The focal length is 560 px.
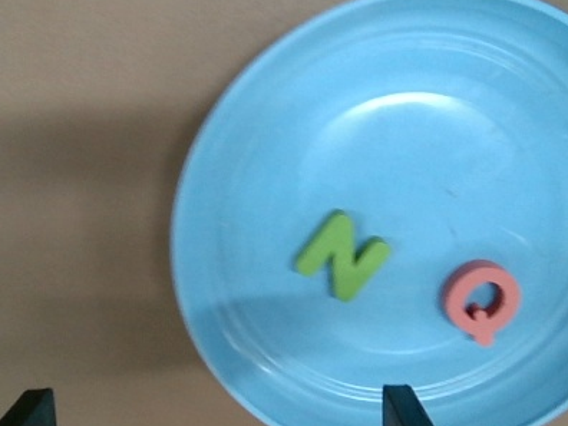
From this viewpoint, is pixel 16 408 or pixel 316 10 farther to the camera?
pixel 316 10

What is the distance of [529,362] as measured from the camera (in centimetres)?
25.5

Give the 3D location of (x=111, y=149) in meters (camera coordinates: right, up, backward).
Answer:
(-0.071, 0.026, -0.222)

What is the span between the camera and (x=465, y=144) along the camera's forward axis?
231 millimetres

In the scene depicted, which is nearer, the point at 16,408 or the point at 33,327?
the point at 16,408

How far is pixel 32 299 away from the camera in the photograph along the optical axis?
0.24 m

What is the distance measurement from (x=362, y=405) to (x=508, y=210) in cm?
10.7

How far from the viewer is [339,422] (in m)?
0.25

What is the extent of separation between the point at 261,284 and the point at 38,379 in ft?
0.37

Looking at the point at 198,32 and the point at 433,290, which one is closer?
the point at 198,32

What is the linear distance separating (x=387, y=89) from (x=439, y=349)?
11.9cm

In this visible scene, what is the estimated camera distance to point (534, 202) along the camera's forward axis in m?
0.24

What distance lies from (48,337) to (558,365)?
0.23m

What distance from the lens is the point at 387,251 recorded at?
0.771ft

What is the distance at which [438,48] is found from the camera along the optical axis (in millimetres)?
215

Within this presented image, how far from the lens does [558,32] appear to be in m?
0.20

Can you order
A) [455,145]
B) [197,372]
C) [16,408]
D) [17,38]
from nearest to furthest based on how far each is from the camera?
[16,408] → [17,38] → [455,145] → [197,372]

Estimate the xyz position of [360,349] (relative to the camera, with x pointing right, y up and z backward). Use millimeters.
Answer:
(34, -61, -252)

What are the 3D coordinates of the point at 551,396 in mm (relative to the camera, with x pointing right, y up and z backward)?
(116, -80, -248)

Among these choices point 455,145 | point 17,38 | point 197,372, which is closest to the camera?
point 17,38

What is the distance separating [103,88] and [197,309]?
96mm

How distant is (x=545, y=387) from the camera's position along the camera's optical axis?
25.0 centimetres

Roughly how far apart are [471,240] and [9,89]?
7.90 inches
